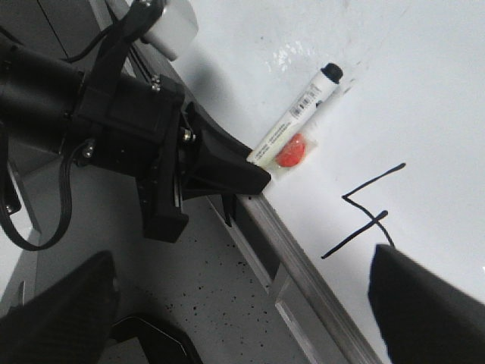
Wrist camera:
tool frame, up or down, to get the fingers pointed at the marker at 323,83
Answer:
up
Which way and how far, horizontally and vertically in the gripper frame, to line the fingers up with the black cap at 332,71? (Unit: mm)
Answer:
right 60 mm and up 47 mm
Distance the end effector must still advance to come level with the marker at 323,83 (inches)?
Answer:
approx. 6.2 in
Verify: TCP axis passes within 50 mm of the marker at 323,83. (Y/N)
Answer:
N
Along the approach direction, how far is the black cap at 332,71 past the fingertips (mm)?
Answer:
approx. 159 mm
